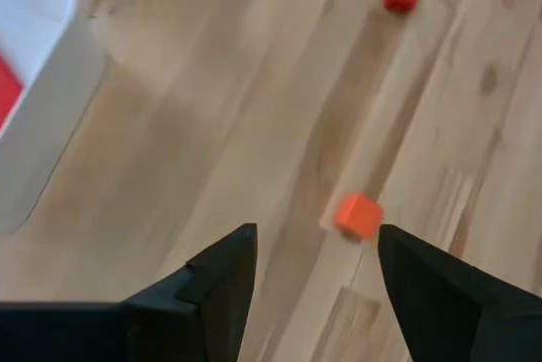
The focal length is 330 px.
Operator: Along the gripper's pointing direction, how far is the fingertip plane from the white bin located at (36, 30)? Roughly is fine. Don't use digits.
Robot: Twenty-one centimetres
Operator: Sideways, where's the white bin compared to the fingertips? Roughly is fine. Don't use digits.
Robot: Left by twenty-three centimetres
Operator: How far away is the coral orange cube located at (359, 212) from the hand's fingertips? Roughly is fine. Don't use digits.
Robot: Eighteen centimetres
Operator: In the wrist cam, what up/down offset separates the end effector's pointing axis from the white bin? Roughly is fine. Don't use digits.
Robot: Up by eight centimetres
